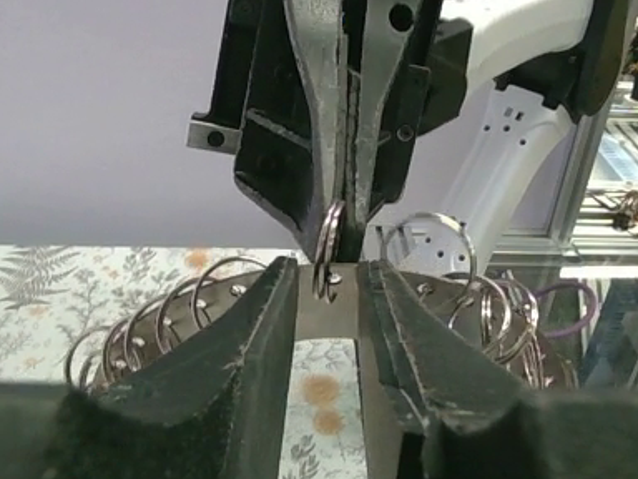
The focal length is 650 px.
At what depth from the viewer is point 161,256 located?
2.724 ft

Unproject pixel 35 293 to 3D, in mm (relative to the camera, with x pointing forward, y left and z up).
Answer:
(764, 329, -62)

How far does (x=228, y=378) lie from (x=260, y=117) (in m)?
0.136

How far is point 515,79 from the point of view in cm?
52.6

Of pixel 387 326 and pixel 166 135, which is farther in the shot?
pixel 166 135

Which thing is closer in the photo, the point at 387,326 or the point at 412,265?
the point at 387,326

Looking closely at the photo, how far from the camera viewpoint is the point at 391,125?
0.218m

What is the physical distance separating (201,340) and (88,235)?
844mm

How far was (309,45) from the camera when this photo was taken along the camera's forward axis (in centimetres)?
17.5

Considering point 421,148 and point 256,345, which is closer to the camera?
point 256,345

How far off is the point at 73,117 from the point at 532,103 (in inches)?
21.64

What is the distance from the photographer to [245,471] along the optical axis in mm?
84

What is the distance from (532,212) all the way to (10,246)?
69.2cm

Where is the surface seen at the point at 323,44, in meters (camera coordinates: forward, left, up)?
(0.176, -0.001, 0.054)

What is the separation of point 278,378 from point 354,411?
0.541 meters

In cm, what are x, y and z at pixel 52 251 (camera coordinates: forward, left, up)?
(82.8, 33.7, -1.5)

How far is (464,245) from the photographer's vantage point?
53.9cm

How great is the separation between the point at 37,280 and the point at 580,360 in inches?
24.93

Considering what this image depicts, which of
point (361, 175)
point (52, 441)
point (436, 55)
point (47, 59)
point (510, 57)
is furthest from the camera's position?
point (47, 59)

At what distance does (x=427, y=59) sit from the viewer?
8.99 inches

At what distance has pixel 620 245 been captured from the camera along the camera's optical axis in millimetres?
893

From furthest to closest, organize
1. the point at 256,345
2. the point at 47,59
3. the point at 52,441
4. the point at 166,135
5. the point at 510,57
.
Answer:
the point at 166,135, the point at 47,59, the point at 510,57, the point at 256,345, the point at 52,441

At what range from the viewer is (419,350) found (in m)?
0.091
